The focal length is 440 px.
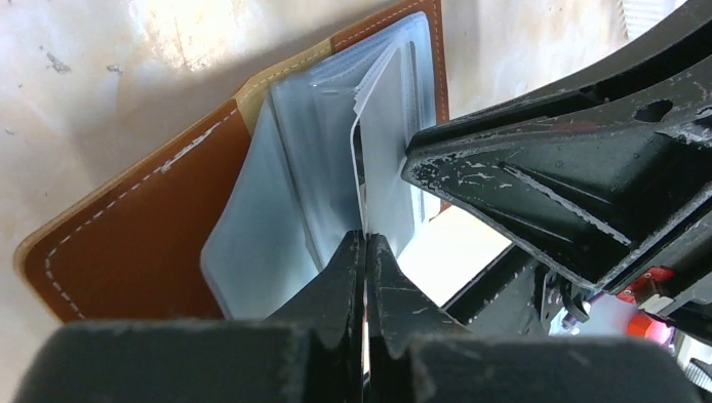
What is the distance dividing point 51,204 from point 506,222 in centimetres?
13.6

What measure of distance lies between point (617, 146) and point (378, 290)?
8.8cm

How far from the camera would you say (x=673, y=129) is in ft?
0.373

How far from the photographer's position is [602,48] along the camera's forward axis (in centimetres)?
29.7

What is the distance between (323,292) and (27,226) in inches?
2.92

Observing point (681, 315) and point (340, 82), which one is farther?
point (681, 315)

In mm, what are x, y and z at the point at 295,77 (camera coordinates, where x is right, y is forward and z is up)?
(-19, 138, 39)

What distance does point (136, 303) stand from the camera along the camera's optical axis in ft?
0.424

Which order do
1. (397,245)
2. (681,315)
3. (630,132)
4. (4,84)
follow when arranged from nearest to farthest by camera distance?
(4,84), (630,132), (397,245), (681,315)

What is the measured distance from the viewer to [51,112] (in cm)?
10.2

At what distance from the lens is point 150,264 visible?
0.422 feet

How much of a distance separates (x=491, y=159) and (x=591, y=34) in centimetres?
19.6

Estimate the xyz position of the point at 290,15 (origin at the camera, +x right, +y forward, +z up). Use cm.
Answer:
(-2.0, 13.4, 5.7)

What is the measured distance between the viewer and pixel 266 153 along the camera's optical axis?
13.9 cm

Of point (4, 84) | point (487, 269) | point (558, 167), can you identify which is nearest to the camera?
point (4, 84)

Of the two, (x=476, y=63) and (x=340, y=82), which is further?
(x=476, y=63)

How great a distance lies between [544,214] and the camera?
15.3 cm

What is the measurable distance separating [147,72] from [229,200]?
0.141 feet

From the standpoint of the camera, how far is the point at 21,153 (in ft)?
0.331

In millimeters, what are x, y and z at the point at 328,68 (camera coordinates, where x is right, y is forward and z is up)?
(-9, 143, 43)

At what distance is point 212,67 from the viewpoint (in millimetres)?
123

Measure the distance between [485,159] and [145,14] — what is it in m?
0.107

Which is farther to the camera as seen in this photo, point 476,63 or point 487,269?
point 487,269
